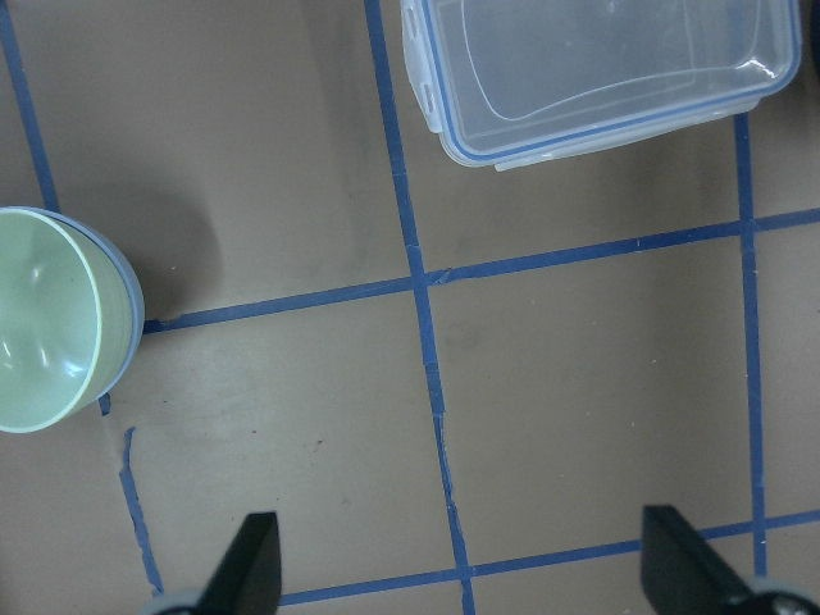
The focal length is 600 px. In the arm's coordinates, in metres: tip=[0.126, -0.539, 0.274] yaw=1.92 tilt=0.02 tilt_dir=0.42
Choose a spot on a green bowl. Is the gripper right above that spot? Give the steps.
Green bowl: pixel (67, 314)
Going straight down, the gripper lands at: (429, 334)
Gap right in the picture ≈ -0.261 m
Gap up in the picture ≈ 0.022 m
Picture right, in the arm's axes = (cos(yaw), sin(yaw)) = (cos(1.92), sin(1.92)) = (-0.342, 0.940)
Picture up, in the arm's axes = (-sin(yaw), cos(yaw)) = (-0.940, -0.342)
Move = gap right * picture right + gap up * picture up = -0.261 * (-0.342, 0.940) + 0.022 * (-0.940, -0.342) = (0.069, -0.253) m
Target = tip + move = (0.126, -0.539) + (0.069, -0.253) = (0.195, -0.792) m
Length of the move = sqrt(0.069^2 + (-0.253)^2) = 0.262 m
Lined up (within 0.02 m)? 0.262 >= 0.02, so no
